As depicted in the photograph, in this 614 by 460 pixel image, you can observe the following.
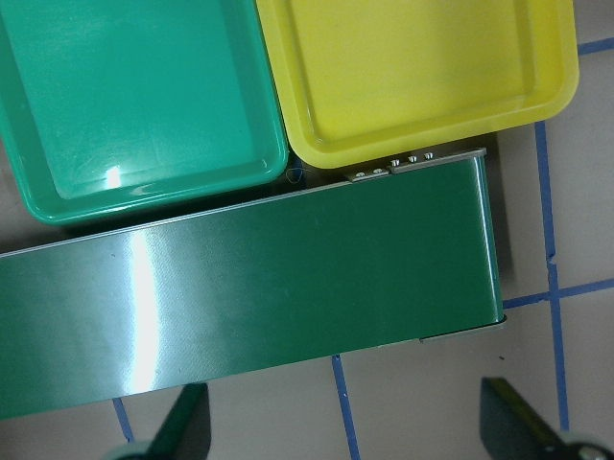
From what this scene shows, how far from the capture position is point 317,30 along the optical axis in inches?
15.98

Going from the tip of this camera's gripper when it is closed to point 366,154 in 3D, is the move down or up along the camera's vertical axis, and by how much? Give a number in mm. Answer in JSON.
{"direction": "up", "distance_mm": 126}

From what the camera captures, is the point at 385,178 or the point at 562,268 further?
the point at 562,268

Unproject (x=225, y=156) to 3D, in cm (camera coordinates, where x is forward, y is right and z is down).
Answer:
(42.9, -8.0, -7.1)

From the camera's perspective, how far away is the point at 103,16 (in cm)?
40.1

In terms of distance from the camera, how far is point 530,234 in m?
0.453

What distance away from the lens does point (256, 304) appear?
1.273ft

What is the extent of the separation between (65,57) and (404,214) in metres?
0.338

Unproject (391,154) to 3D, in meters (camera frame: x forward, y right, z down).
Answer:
(0.402, 0.075, -0.068)

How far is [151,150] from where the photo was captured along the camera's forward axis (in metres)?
0.427

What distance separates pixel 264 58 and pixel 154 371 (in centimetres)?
29.3

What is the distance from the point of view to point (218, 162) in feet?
1.412

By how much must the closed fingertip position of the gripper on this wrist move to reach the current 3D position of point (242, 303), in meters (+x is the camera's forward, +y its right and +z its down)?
(0.228, -0.070, 0.006)

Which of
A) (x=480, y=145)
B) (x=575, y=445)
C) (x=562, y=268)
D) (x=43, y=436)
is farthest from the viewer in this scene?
(x=43, y=436)

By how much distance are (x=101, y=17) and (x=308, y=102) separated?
20.1 centimetres

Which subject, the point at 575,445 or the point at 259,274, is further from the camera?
the point at 259,274

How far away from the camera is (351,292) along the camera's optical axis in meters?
0.387

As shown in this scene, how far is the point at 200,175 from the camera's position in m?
0.429

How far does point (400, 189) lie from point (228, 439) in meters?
0.341

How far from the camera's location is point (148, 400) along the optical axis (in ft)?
1.596

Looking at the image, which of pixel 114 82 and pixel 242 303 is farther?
pixel 114 82

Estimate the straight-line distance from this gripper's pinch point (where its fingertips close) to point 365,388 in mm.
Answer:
351

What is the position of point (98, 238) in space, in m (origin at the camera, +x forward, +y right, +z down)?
(0.374, -0.177, 0.007)

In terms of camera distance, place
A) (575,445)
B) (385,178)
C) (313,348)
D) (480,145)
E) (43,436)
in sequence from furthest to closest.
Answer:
(43,436) > (480,145) > (313,348) > (385,178) > (575,445)

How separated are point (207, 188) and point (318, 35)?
17.3 centimetres

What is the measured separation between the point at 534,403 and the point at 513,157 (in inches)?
10.91

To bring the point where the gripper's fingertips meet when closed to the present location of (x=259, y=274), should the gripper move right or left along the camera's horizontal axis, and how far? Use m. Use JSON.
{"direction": "left", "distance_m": 0.054}
